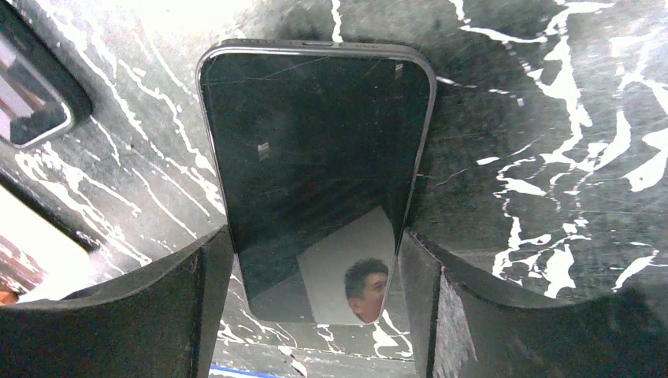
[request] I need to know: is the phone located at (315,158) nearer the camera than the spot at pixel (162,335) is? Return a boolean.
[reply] false
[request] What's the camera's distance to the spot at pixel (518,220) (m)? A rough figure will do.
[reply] 0.13 m
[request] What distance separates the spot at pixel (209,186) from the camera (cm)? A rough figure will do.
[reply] 17 cm
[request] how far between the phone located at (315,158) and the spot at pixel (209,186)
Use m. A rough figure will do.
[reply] 0.08 m
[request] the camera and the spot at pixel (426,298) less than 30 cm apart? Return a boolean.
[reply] true
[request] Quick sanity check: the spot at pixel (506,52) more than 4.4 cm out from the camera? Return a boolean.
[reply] true
